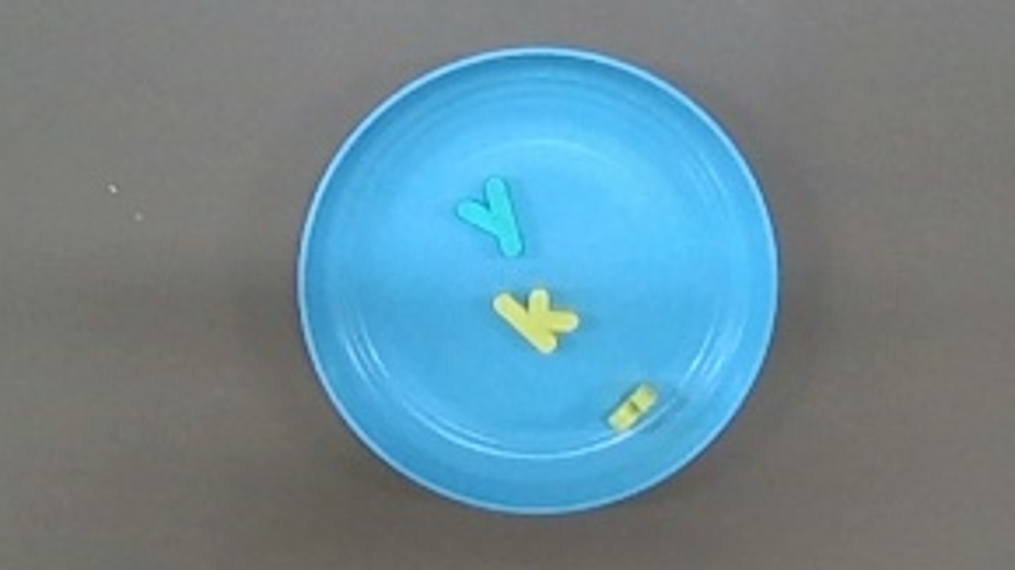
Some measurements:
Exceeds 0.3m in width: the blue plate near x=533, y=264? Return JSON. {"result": false}
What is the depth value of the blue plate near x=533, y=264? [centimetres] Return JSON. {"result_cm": 57.8}
